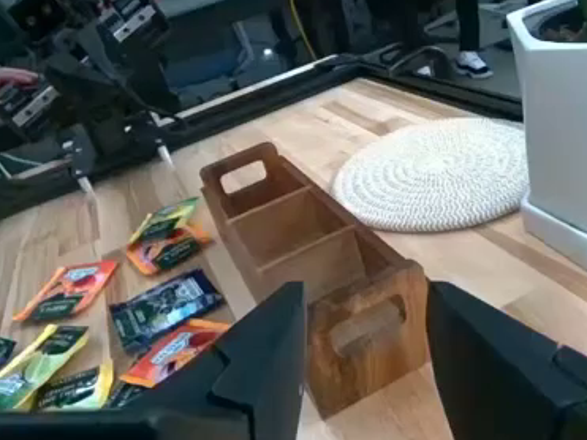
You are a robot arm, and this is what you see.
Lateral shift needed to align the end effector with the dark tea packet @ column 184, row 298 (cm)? Around 11.8 cm left.
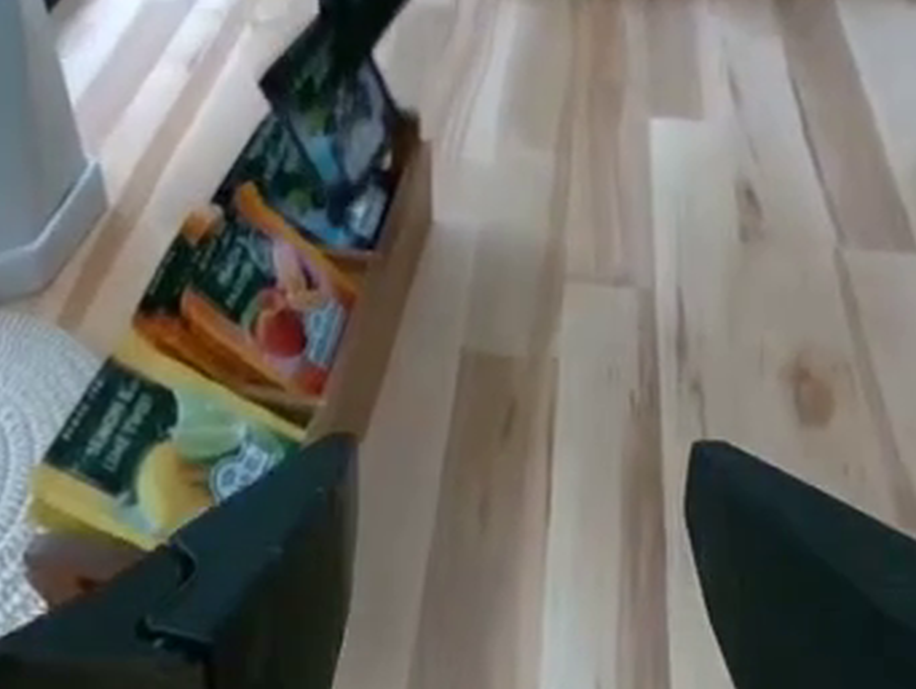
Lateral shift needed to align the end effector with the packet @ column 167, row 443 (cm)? Around 10.6 cm left.
